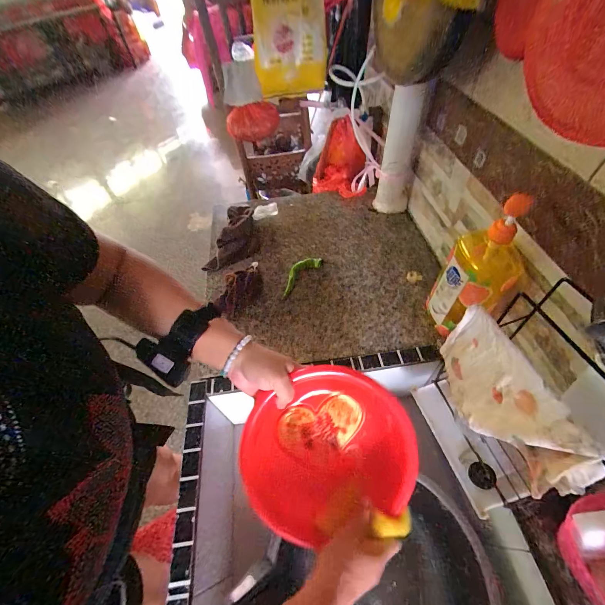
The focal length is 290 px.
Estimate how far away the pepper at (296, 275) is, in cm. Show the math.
Edge pixels: (283, 298), (323, 260)
Real size ≈ 14.0 cm
Size in pixels = √((323 − 283)² + (298 − 260)²) = 55 px
Distance from the camera = focal length × real size ÷ size in pixels = 290 × 14.0 ÷ 55 = 73.8 cm
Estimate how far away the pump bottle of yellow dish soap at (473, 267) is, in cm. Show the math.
Edge pixels: (533, 199), (430, 315)
Real size ≈ 27.8 cm
Size in pixels = √((533 − 430)² + (315 − 199)²) = 155 px
Distance from the camera = focal length × real size ÷ size in pixels = 290 × 27.8 ÷ 155 = 52.0 cm
